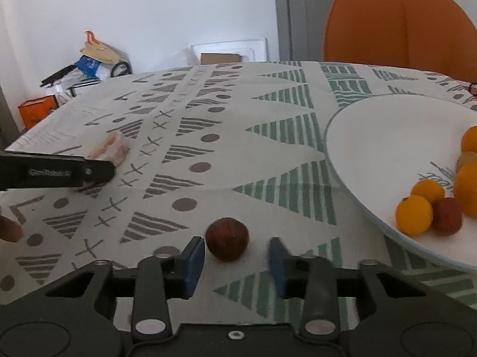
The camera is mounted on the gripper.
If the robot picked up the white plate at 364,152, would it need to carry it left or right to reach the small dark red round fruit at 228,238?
left

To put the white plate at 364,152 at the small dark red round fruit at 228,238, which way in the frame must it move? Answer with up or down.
down

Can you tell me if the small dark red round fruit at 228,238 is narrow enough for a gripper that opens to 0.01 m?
no

